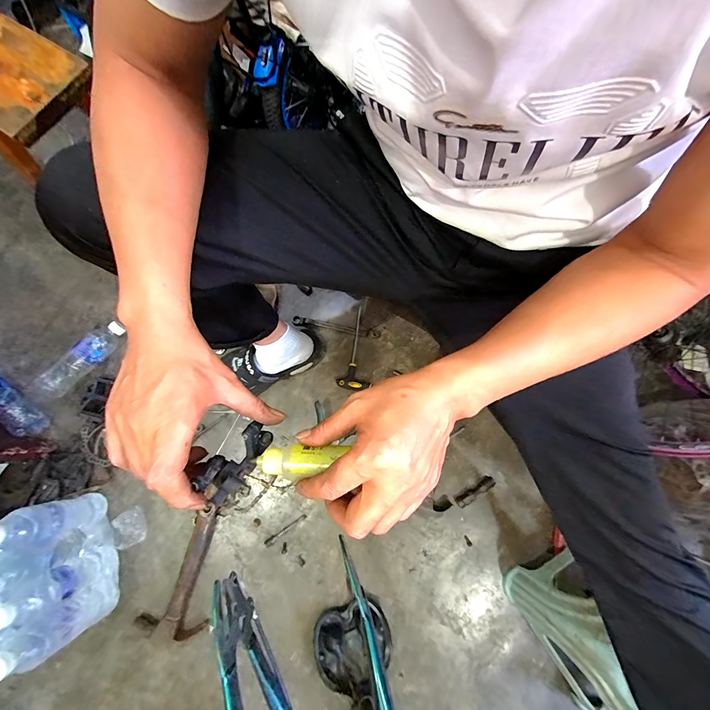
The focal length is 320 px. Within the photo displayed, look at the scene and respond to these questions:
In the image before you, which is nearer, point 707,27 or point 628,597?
point 707,27

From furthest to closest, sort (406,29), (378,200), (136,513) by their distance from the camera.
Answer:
1. (136,513)
2. (378,200)
3. (406,29)

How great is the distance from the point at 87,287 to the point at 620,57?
1058 mm

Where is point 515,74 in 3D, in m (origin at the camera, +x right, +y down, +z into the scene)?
(0.078, -0.137, 0.157)

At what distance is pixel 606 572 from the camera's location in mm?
437

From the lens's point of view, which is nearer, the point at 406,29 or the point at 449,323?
the point at 406,29

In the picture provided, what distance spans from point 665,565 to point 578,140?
52.6 cm

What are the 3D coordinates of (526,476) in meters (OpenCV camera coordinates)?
(0.378, 0.267, 0.709)

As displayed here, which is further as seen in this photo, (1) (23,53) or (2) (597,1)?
(1) (23,53)

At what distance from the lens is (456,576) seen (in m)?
0.683

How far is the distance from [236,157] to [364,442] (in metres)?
0.328

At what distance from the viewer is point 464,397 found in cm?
26.8

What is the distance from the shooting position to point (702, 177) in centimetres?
21.0

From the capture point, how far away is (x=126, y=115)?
0.263 metres

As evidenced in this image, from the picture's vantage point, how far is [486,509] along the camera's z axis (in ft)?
2.342

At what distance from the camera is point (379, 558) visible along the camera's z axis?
0.692 m

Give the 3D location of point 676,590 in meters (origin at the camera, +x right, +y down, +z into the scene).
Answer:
(0.402, 0.294, 0.402)

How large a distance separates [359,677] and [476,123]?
0.832 meters

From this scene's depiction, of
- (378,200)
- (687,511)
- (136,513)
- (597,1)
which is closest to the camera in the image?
(597,1)

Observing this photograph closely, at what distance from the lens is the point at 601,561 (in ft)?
1.449

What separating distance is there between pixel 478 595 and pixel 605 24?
0.840 meters

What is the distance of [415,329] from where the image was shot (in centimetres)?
79.0

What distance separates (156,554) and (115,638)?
0.159m
